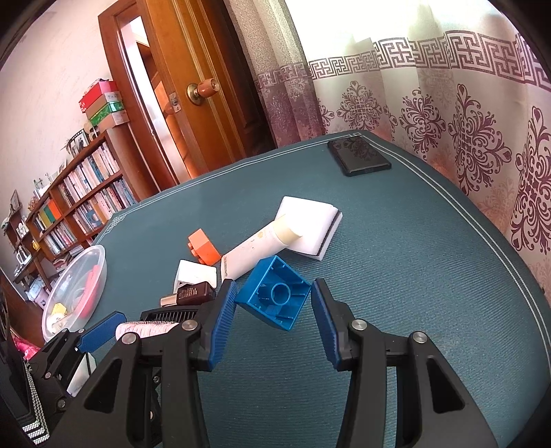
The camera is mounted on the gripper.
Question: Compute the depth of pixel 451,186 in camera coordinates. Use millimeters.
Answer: 206 mm

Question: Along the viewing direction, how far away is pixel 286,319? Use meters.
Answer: 0.111 m

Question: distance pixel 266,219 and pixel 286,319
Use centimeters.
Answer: 17.6 cm

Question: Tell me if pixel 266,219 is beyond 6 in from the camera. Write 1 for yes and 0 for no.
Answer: 1

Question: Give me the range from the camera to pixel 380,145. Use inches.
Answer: 13.8 in

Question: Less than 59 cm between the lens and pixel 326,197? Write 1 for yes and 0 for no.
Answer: 1

